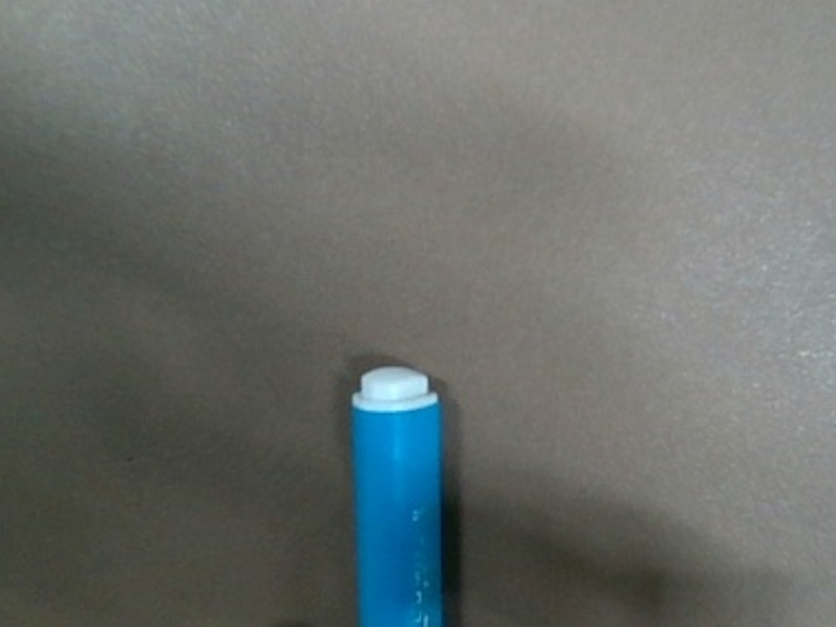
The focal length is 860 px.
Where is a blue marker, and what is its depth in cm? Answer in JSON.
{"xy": [402, 608], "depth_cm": 14.1}
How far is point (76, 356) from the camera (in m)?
0.156
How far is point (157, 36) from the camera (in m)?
0.148
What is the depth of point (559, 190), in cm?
14.7
